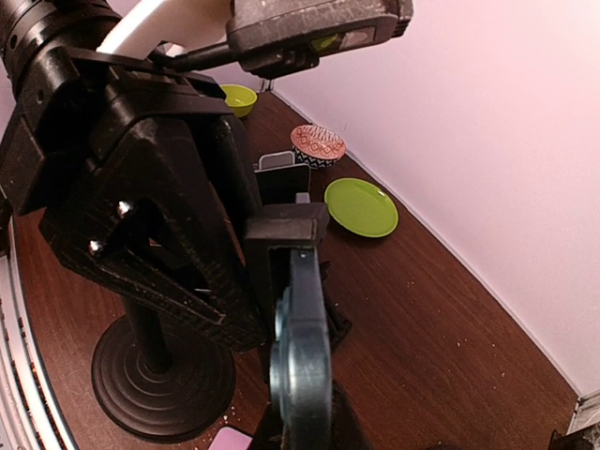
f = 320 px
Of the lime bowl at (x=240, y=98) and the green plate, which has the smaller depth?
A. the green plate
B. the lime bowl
A. the green plate

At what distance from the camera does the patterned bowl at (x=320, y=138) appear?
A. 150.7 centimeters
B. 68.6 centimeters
B. 68.6 centimeters

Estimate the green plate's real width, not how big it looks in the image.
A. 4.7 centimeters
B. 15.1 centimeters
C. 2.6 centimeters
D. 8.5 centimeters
B. 15.1 centimeters

